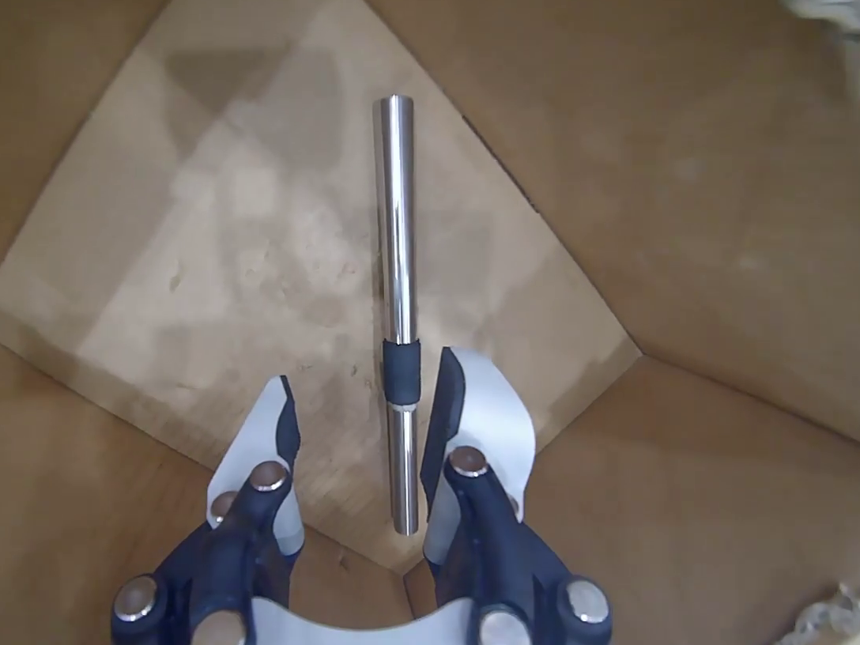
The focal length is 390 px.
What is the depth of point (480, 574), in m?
0.070
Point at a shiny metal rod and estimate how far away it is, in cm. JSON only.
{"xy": [397, 246], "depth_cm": 17.6}
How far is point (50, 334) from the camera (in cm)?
17.6
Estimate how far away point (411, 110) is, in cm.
15.8
